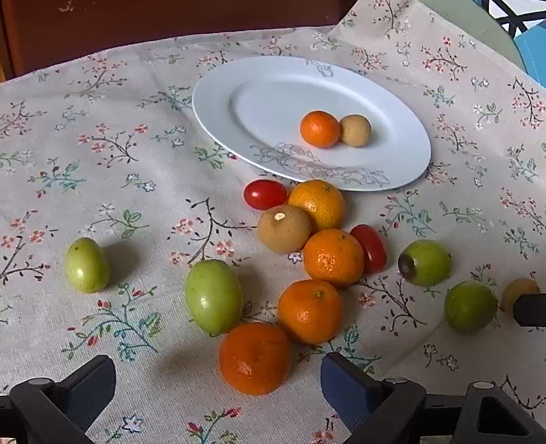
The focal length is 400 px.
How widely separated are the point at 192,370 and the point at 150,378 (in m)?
0.020

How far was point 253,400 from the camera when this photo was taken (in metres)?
0.167

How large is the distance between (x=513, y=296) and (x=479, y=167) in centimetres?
15.9

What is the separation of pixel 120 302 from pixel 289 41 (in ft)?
1.268

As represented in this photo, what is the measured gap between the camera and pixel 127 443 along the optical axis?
14.2cm

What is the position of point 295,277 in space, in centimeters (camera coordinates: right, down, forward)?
(1.3, 3.0, 22.0)

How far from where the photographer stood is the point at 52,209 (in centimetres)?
22.6

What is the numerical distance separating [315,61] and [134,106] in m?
0.197

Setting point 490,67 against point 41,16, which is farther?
point 490,67

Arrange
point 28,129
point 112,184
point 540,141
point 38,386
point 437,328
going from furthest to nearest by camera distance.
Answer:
point 540,141, point 28,129, point 112,184, point 437,328, point 38,386

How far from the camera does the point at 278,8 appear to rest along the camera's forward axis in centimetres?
43.5

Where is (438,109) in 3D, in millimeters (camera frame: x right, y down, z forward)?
(191, -130, 415)

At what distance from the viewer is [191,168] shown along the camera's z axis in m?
0.266

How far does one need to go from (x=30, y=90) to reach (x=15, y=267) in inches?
8.43

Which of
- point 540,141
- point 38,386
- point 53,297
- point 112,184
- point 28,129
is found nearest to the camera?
point 38,386

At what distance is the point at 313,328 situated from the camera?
0.591 feet

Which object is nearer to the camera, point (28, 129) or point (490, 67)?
point (28, 129)

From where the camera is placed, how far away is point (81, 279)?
0.590 ft

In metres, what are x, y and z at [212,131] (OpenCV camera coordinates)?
(-0.043, -0.066, 0.280)

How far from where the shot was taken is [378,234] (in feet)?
0.780

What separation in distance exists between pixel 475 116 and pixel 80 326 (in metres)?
0.434

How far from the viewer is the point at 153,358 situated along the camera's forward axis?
0.173 meters

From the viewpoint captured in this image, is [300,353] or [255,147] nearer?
[300,353]
